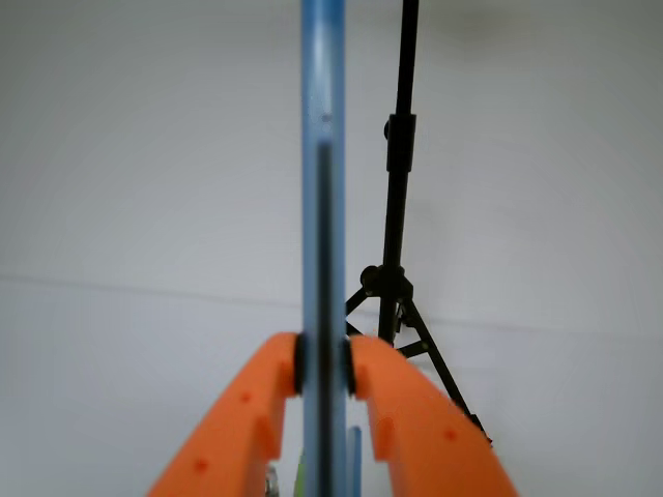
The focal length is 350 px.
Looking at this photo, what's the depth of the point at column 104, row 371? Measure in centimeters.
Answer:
38.4 centimeters
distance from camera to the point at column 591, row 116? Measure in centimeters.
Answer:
34.2 centimeters
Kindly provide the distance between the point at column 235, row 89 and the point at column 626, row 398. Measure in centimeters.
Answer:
50.2 centimeters
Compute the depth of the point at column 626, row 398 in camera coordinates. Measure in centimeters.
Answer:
33.4 centimeters
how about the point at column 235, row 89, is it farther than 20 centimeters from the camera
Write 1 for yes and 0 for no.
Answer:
1
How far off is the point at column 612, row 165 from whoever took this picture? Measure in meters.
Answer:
0.350 meters
